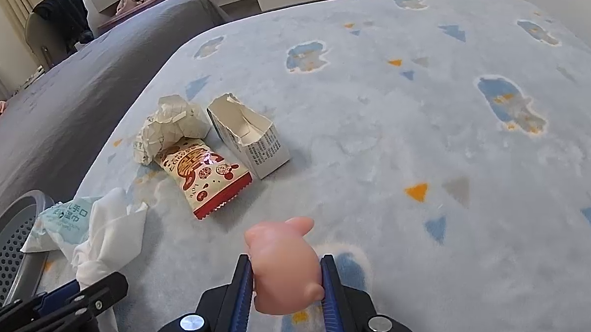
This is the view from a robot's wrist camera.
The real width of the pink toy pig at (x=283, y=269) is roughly 24 millimeters.
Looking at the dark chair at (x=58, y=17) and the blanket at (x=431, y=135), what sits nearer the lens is the blanket.
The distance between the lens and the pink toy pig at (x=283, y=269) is 104 millimeters.
